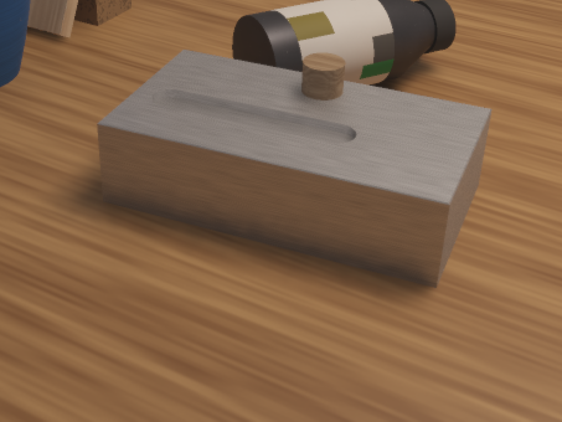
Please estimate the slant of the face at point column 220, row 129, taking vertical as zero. 90 deg
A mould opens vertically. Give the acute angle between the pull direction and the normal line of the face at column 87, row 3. 90 deg
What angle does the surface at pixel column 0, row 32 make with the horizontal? 78 deg
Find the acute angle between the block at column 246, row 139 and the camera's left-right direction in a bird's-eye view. 21 deg
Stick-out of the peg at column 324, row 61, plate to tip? 1.5 centimetres
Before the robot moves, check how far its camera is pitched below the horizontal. 34 deg
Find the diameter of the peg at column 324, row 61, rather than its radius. 1.9 centimetres
